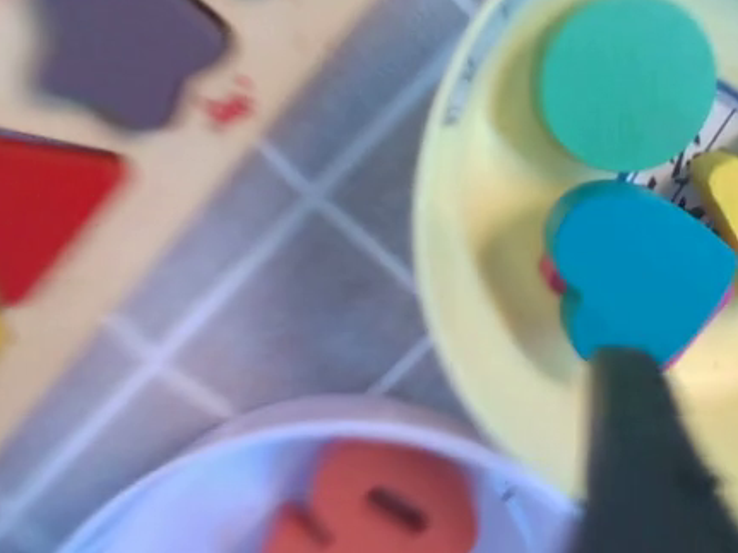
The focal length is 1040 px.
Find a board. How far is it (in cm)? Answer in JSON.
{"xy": [333, 11], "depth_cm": 20.6}
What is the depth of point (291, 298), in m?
0.220
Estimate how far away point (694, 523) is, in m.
0.076
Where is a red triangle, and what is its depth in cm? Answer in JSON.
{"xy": [14, 199], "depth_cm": 20.3}
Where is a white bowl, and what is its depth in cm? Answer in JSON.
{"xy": [247, 540], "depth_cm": 23.2}
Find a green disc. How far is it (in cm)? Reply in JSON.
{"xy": [625, 83], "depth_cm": 19.8}
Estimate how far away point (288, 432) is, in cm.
18.8
